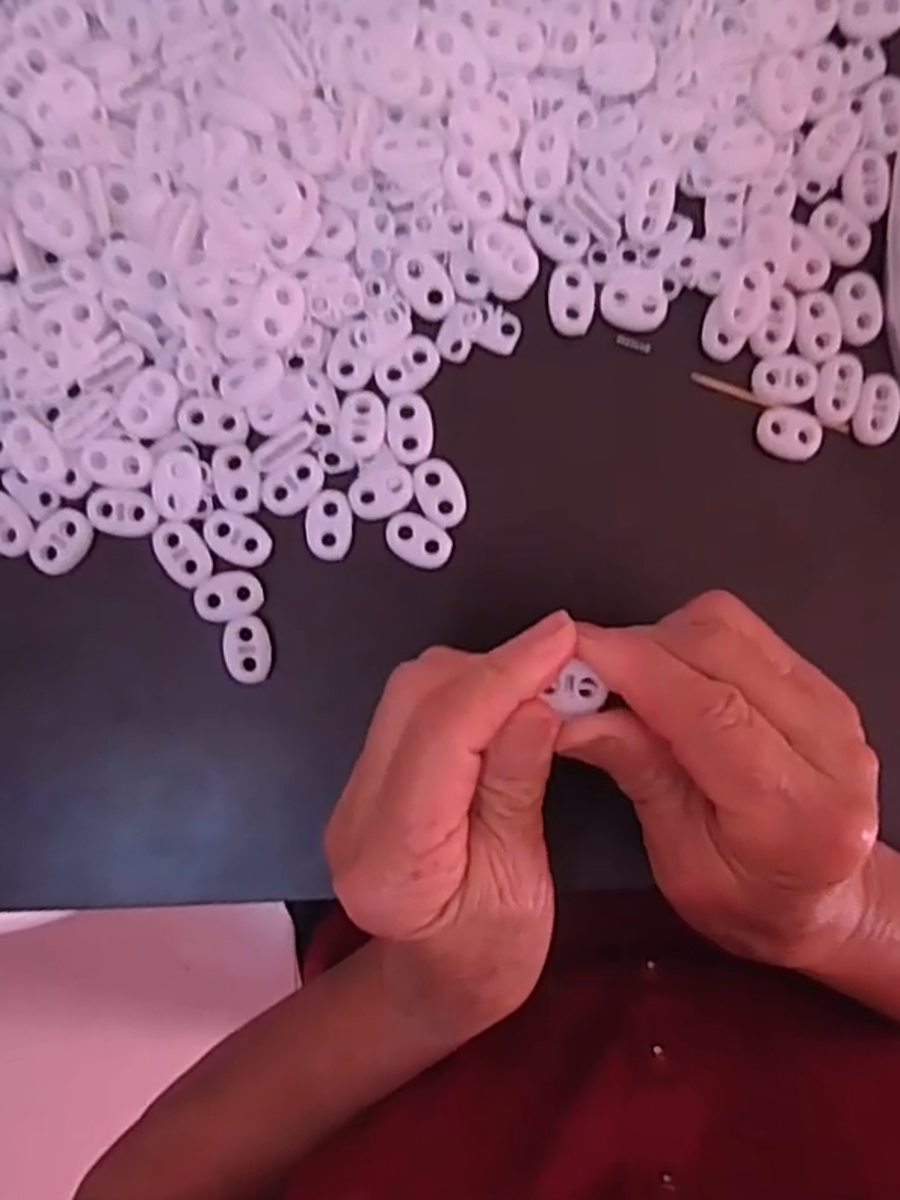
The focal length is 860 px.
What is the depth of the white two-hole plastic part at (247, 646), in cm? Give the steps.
Opposite edges: (247, 615), (247, 685)
Physical size ≈ 2.4 cm
Size in the image = 685 - 615 = 70 px
Distance from the camera = focal length * physical size / size in the image = 860 * 2.4 / 70 = 29.5 cm
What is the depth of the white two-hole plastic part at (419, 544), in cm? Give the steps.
Opposite edges: (387, 522), (448, 561)
Physical size ≈ 2.4 cm
Size in the image = sqrt((448 - 387)^2 + (561 - 522)^2) = 72 px
Distance from the camera = focal length * physical size / size in the image = 860 * 2.4 / 72 = 28.7 cm
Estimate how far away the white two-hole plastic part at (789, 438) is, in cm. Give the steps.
Opposite edges: (755, 435), (823, 435)
Physical size ≈ 2.4 cm
Size in the image = 823 - 755 = 68 px
Distance from the camera = focal length * physical size / size in the image = 860 * 2.4 / 68 = 30.4 cm
